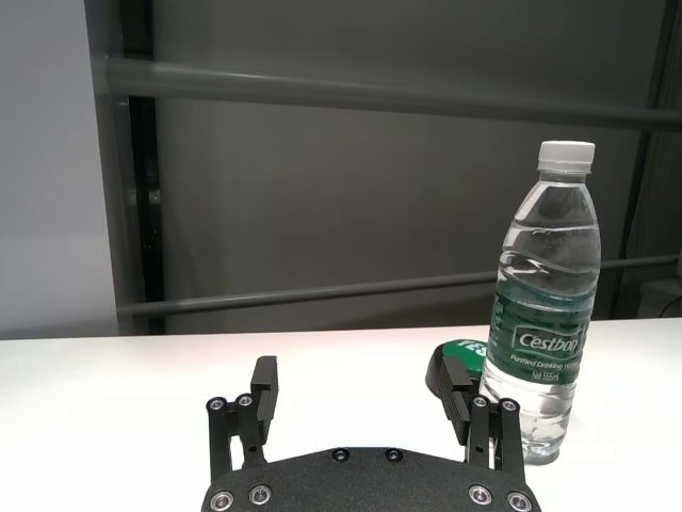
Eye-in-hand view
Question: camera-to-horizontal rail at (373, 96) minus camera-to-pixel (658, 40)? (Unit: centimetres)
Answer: -41.9 cm.

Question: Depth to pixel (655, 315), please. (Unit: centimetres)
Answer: 98.0 cm.

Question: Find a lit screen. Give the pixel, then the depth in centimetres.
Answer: This photo doesn't show any lit screen.

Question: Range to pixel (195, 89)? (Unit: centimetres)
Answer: 58.7 cm.

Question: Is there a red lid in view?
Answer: No.

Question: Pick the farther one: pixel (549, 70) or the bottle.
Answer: Pixel (549, 70).

